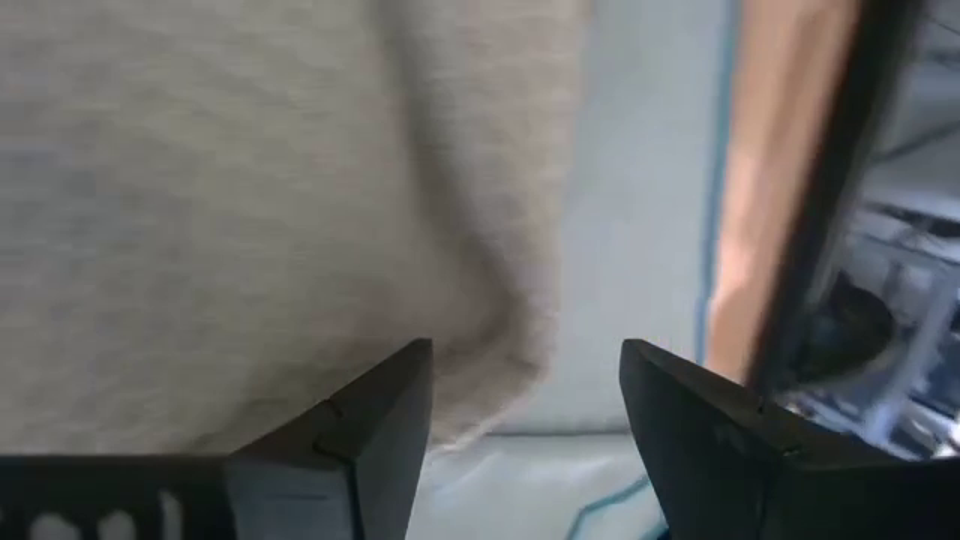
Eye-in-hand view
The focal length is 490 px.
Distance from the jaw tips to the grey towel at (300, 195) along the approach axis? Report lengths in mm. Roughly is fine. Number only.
5
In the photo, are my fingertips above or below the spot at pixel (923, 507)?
above
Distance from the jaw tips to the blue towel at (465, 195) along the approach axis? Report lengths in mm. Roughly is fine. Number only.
22
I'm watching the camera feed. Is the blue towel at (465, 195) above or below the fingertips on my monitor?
above
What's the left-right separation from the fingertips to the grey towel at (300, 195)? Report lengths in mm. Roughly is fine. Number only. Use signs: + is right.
-49
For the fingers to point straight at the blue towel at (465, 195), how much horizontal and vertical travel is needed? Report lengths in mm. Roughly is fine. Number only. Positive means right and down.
[-15, -31]
